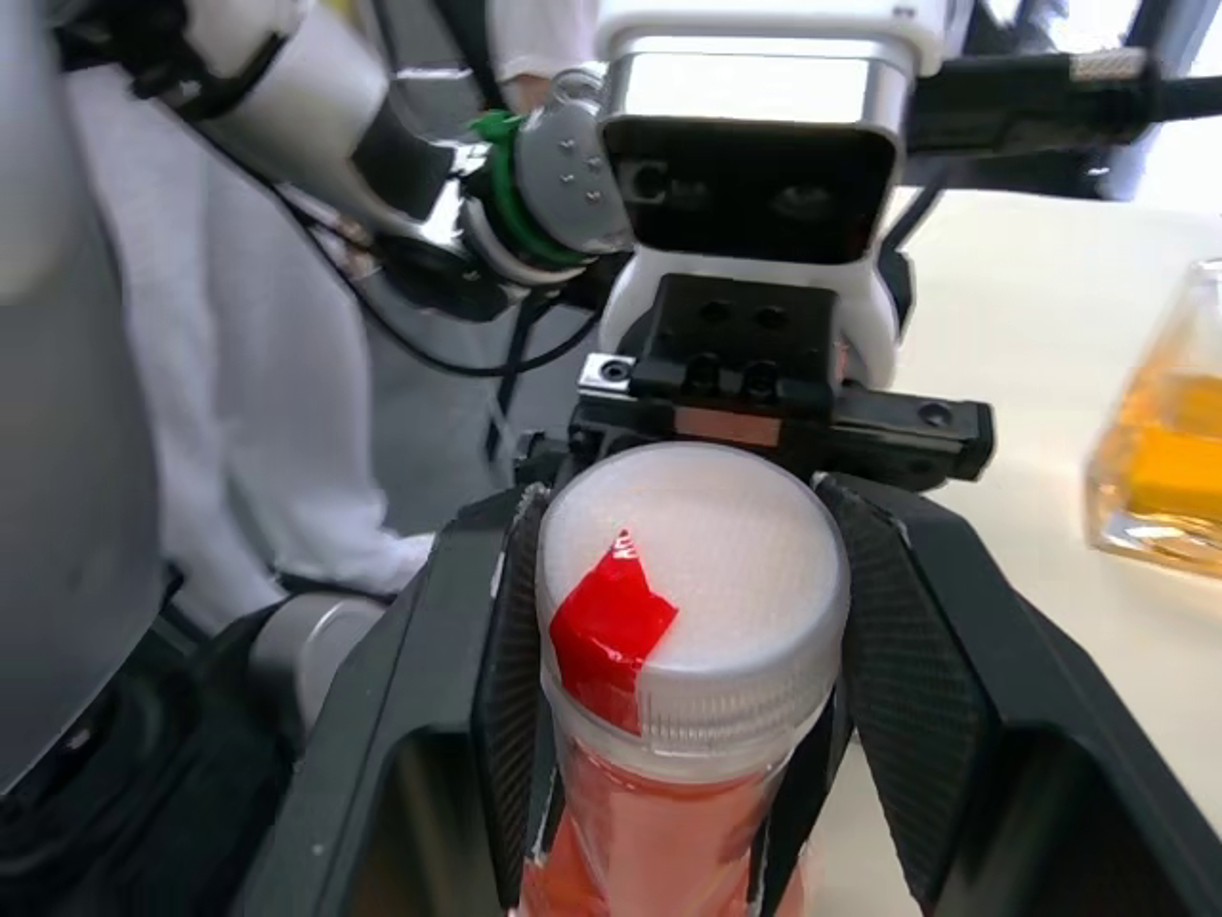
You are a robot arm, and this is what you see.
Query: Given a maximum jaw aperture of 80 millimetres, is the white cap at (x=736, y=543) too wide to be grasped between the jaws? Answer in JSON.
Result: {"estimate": false}
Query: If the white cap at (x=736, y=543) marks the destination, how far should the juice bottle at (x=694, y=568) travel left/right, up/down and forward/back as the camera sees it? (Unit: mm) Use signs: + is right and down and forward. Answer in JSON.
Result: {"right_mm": 5, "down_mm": -2, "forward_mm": 3}
